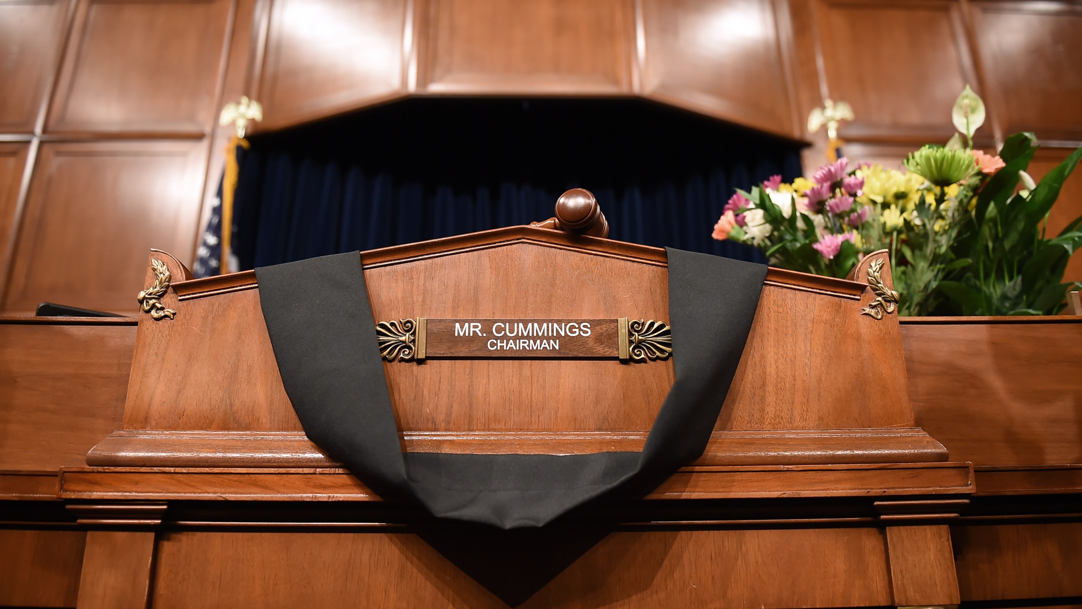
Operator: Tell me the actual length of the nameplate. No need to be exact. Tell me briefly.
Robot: I'd put the nameplate at 0.4 meters.
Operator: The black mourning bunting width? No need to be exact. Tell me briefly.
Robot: Looks like 0.6 meters.
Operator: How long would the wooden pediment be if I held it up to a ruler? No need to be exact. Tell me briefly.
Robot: Estimated 1.1 meters.
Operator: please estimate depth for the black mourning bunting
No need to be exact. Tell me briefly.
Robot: The depth is 1.2 meters.
